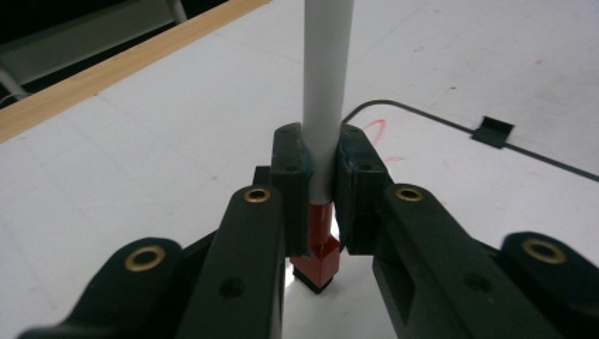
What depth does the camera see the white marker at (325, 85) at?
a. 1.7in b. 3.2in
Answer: b
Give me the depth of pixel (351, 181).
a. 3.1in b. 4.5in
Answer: a
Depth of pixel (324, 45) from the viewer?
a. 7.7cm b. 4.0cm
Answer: a
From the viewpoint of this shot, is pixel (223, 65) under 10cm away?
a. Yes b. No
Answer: b
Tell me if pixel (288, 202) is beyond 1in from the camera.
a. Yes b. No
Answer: a
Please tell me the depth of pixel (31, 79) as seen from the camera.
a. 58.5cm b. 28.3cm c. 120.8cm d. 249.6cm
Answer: c
